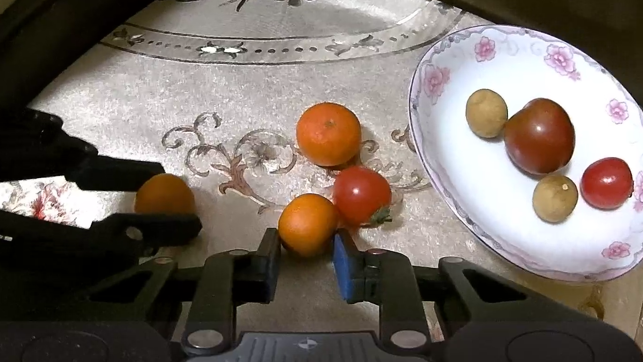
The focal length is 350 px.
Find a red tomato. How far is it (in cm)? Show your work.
Position in the image: (360, 190)
Edges: (332, 195), (391, 195)
Span in pixels = 391 - 332 = 59 px
True span ≈ 2.8 cm
Distance = focal length × true span / span in pixels = 350 × 2.8 / 59 = 16.6 cm
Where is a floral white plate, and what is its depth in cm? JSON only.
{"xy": [526, 65], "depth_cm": 21.0}
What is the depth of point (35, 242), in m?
0.080
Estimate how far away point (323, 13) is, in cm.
27.6
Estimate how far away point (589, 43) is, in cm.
20.2
